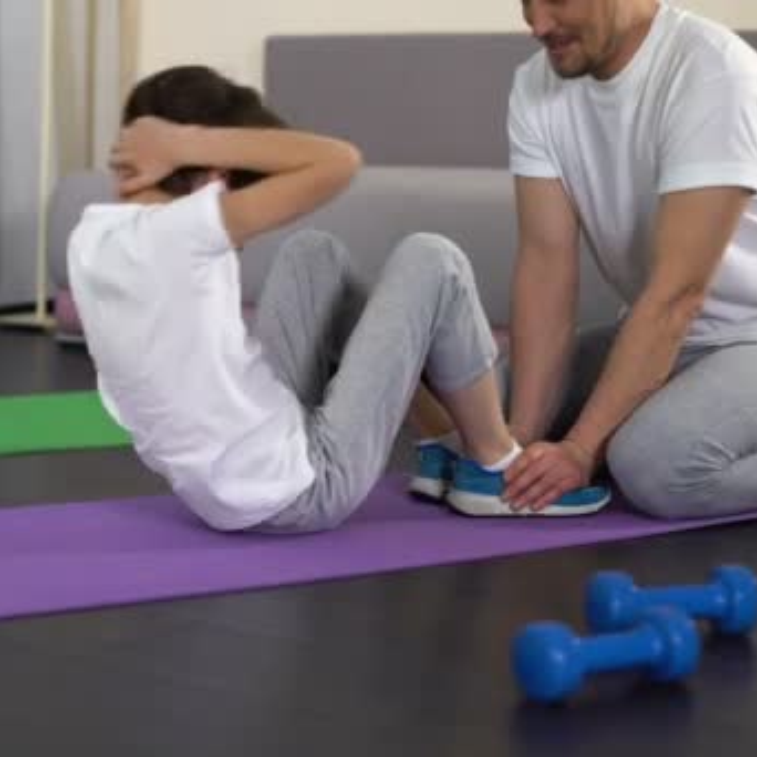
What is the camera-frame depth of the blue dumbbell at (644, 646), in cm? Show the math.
Edge pixels: (512, 666), (700, 645)
Physical size across the view ~ 20.8 cm
Size in the image = sqrt((700 - 512)**2 + (666 - 645)**2) = 189 px
Focal length ~ 3100 px
Distance from the camera = focal length * physical size / size in the image = 3100 * 20.8 / 189 = 341.2 cm
